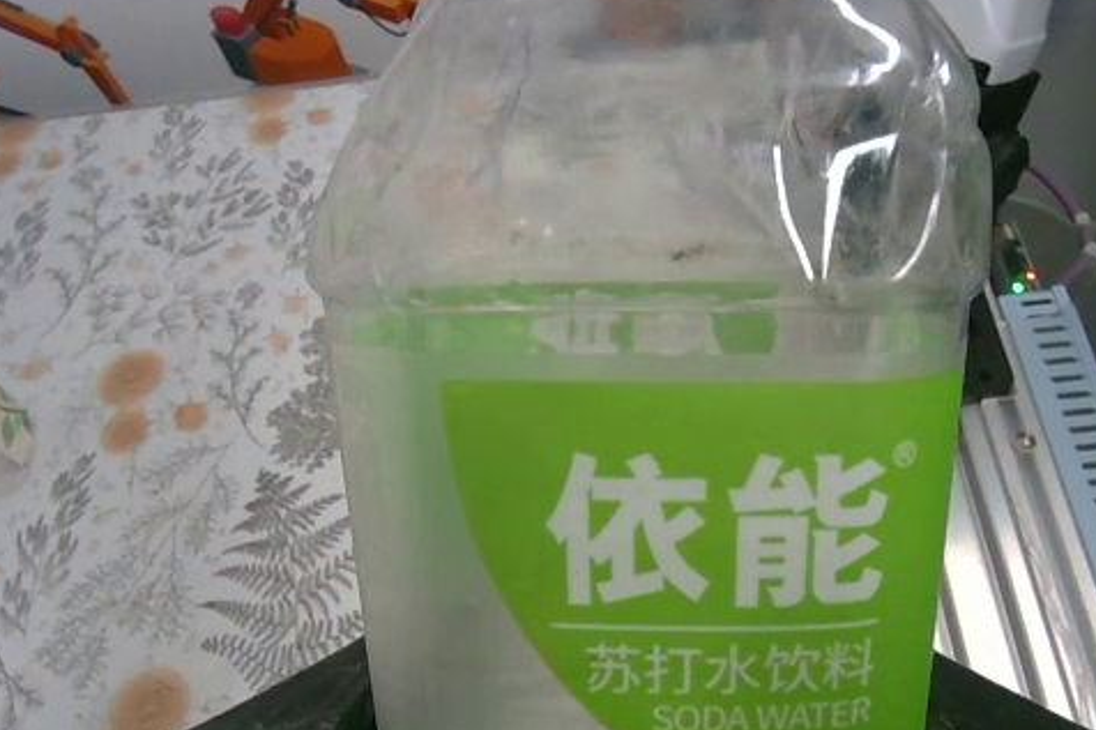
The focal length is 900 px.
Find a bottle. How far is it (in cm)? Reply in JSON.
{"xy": [645, 268], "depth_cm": 6.3}
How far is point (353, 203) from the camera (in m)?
0.072
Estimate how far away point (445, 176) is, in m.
0.068
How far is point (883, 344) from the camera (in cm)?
6.5
